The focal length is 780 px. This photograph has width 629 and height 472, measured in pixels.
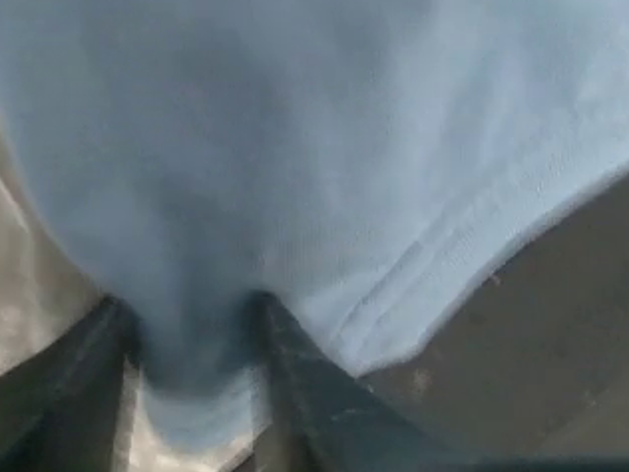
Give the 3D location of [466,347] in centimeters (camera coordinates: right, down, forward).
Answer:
(3.6, 2.7, 19.5)

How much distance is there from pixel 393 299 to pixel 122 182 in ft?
0.22

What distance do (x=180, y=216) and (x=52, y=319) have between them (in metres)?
0.03

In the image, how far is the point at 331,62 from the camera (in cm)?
13.6

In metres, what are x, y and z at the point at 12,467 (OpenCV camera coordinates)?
(-0.027, 0.020, 0.067)

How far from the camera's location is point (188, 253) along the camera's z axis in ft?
0.47

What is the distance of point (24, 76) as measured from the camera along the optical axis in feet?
0.38

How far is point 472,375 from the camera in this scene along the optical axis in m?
0.20

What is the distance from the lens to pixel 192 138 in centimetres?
13.3

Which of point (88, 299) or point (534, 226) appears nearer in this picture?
point (88, 299)

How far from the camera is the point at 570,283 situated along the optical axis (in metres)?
0.20

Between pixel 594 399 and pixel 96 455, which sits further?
pixel 594 399

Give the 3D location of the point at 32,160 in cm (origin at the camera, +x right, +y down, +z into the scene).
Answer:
(-4.7, -1.3, 12.5)

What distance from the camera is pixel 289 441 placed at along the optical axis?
0.261ft

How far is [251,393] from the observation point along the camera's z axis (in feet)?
0.56

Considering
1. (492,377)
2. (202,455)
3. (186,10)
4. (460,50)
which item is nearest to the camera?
(186,10)

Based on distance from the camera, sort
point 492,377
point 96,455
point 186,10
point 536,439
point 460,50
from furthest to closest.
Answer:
1. point 536,439
2. point 492,377
3. point 460,50
4. point 186,10
5. point 96,455

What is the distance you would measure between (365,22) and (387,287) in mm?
58

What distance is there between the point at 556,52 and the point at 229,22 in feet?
0.21

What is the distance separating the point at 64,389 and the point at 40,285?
0.05 meters

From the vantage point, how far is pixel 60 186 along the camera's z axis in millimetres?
129

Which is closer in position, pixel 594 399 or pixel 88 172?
pixel 88 172

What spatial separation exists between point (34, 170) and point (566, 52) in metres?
0.10
